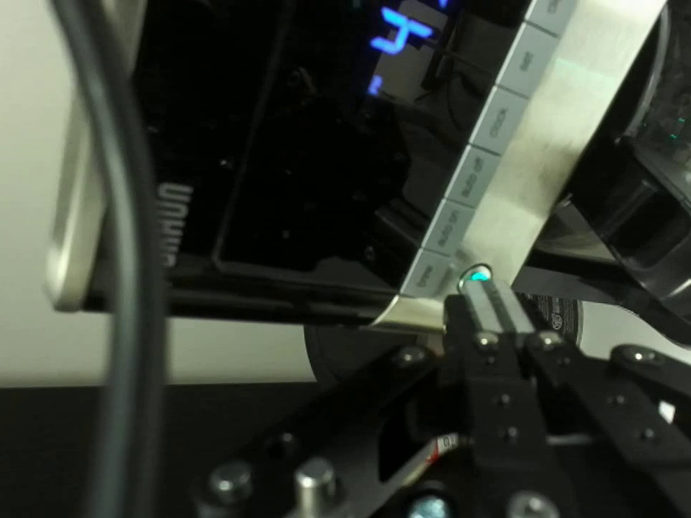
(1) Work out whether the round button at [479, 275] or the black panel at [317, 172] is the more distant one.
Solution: The round button
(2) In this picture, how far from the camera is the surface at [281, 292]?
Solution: 14.3 cm
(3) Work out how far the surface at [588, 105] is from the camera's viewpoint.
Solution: 14.4 cm
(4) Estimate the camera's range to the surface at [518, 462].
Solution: 8.0 cm
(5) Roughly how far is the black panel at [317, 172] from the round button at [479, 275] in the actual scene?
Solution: 6.4 cm
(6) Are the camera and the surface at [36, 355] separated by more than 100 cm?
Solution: No
